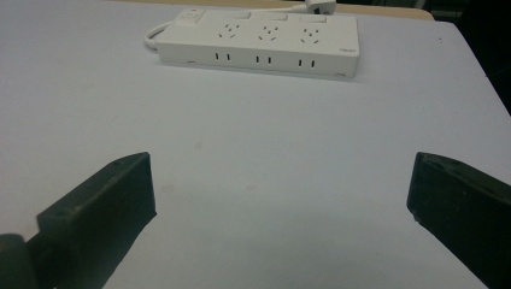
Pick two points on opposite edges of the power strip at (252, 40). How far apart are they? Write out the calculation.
Real size ≈ 21.1 cm
Edge pixels: (158, 36), (358, 46)
Size in pixels = √((358 − 158)² + (46 − 36)²) = 200 px
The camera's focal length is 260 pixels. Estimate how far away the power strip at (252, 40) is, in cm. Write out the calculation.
Depth = focal length × real size / size in pixels = 260 × 21.1 / 200 = 27.4 cm
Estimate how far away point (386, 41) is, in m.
0.31
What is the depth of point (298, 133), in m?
0.21
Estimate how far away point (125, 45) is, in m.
0.33
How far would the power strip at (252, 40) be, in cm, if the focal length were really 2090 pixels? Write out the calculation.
Depth = focal length × real size / size in pixels = 2090 × 21.1 / 200 = 220.5 cm
